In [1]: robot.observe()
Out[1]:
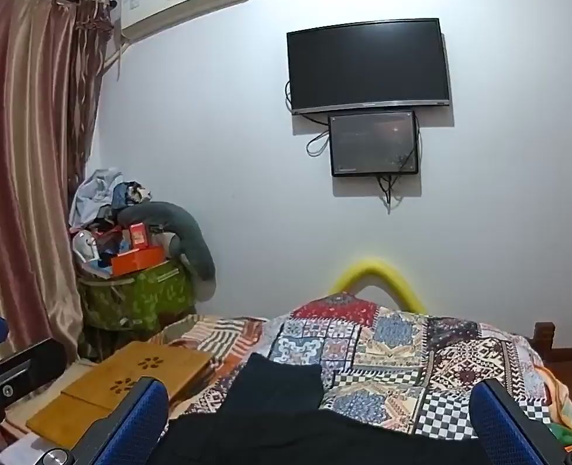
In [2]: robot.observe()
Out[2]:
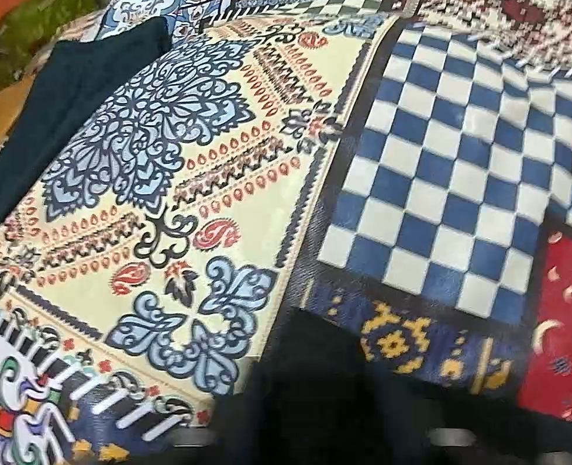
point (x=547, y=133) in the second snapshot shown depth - 0.4 ft
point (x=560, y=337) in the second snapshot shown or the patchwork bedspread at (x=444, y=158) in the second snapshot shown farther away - The patchwork bedspread at (x=444, y=158) in the second snapshot shown
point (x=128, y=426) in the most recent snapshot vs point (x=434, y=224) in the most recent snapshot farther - Point (x=434, y=224) in the most recent snapshot
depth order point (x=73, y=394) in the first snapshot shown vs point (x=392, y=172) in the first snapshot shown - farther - Point (x=392, y=172) in the first snapshot shown
